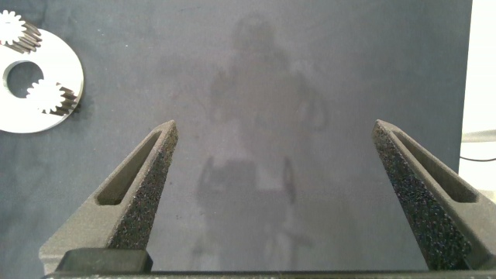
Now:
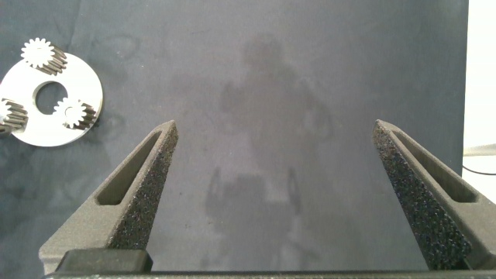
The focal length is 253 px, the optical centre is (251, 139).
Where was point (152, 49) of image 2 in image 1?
[137, 27]
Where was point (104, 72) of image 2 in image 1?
[84, 51]
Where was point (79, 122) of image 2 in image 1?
[56, 108]
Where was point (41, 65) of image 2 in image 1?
[11, 42]
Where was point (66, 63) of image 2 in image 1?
[40, 40]
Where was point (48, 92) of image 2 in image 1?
[21, 73]
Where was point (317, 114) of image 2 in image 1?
[314, 99]
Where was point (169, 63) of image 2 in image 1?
[156, 43]
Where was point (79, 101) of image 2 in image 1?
[57, 84]
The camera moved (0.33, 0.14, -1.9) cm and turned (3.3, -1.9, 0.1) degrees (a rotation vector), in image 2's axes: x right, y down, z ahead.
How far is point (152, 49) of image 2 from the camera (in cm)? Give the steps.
In image 1: (137, 27)
Lens distortion: small
With the camera's turn undone = (137, 27) rotated by (-3.3, 1.9, -0.1) degrees = (149, 46)
Disparity in x = 149 - 152 = -3 px, too small to triangulate
Depth by eye ≈ 37.6 cm
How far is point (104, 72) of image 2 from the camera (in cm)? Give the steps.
In image 1: (84, 51)
Lens distortion: small
With the camera's turn undone = (84, 51) rotated by (-3.3, 1.9, -0.1) degrees = (98, 69)
Disparity in x = 98 - 104 = -6 px, too small to triangulate
Depth by eye ≈ 36.9 cm
